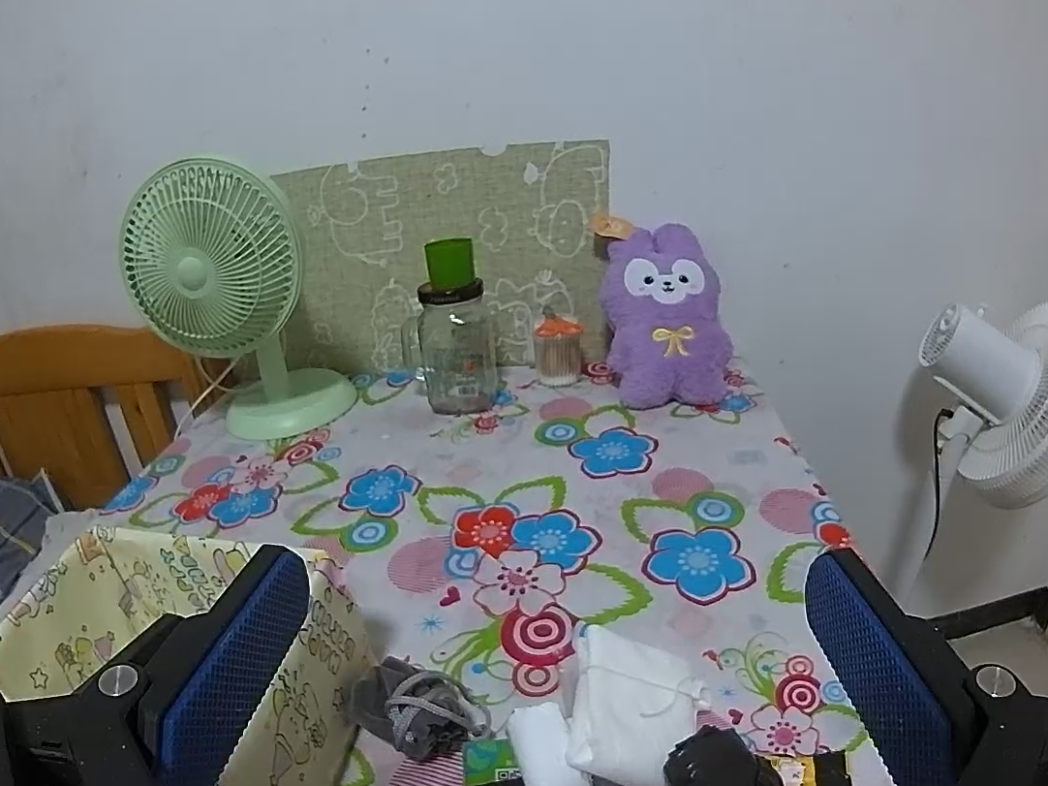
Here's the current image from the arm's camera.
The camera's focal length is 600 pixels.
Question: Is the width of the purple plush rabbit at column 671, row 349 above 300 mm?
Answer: No

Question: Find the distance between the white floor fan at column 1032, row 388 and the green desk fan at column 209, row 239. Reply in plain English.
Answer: Measured in 3D, the distance from the white floor fan at column 1032, row 388 to the green desk fan at column 209, row 239 is 942 mm.

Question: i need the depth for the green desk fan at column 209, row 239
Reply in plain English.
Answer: The estimated depth of the green desk fan at column 209, row 239 from the camera is 496 mm.

